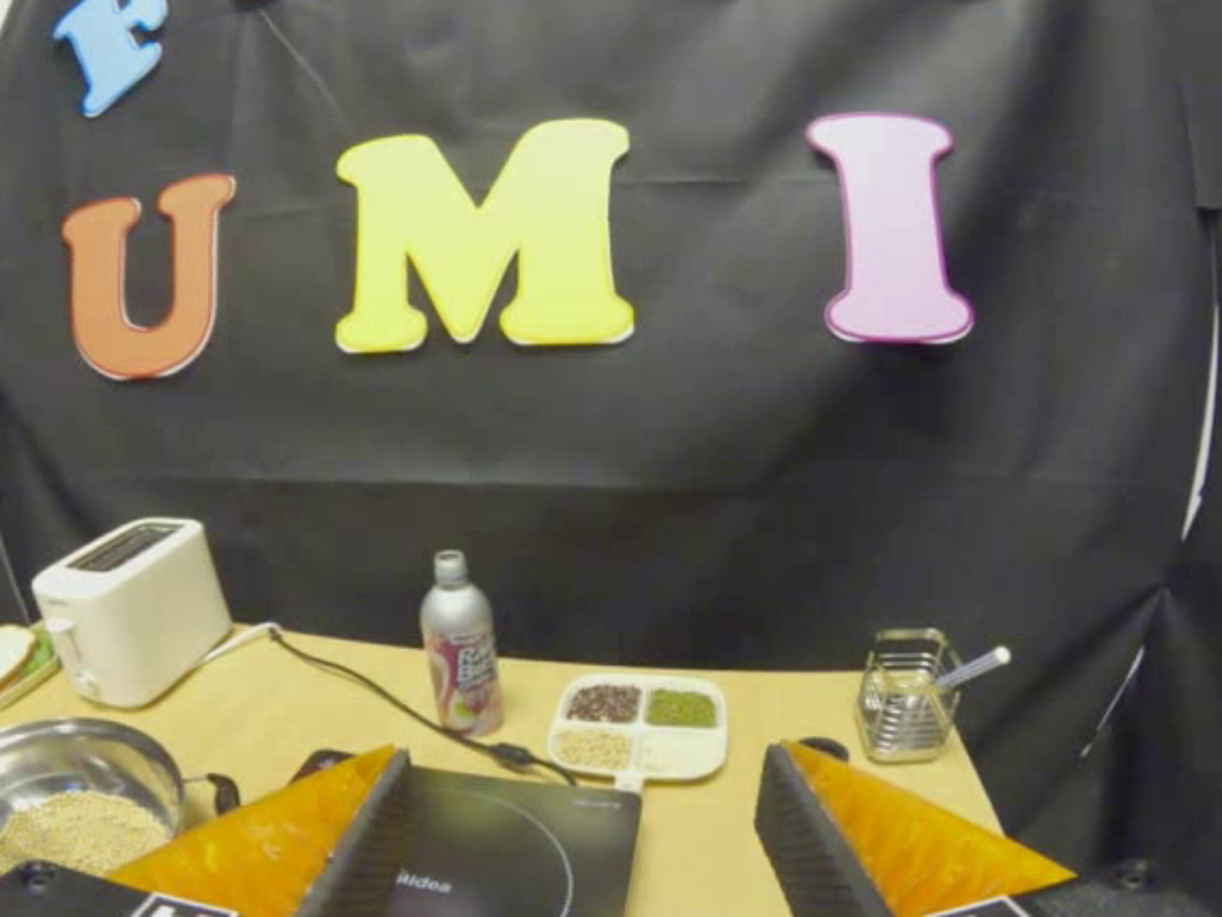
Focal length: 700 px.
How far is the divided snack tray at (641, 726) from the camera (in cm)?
65.0
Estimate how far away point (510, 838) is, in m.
0.428
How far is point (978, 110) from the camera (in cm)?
58.0
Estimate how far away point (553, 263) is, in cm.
71.5
